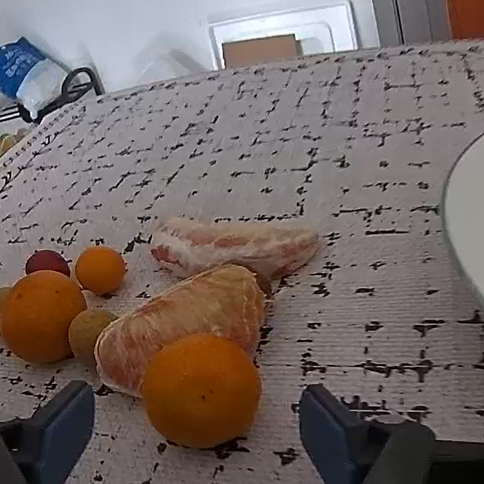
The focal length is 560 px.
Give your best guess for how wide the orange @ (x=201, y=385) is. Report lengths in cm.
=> 3.8
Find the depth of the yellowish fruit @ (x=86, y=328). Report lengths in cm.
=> 21.6
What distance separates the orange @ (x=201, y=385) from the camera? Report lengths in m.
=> 0.170
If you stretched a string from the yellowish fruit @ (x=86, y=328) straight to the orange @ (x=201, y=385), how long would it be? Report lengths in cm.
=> 6.6
